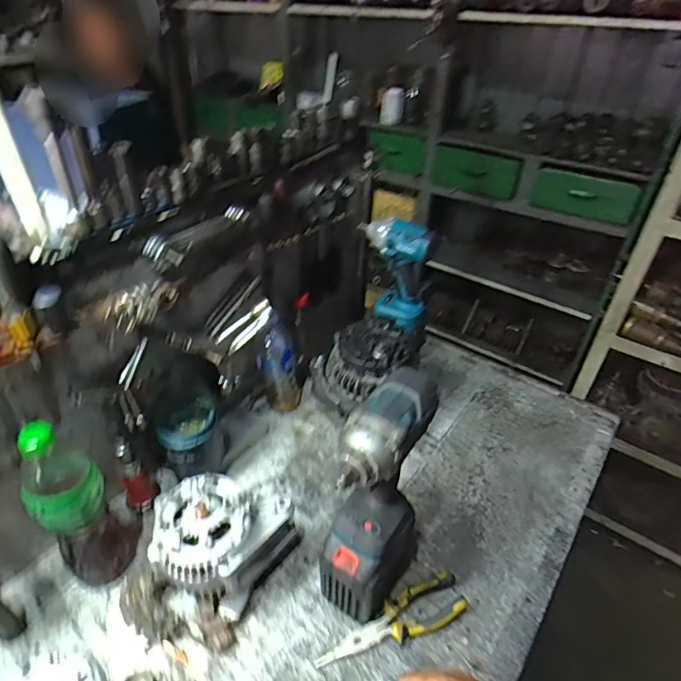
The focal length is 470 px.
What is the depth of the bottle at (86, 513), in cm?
57.5
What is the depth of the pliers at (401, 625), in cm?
57.7
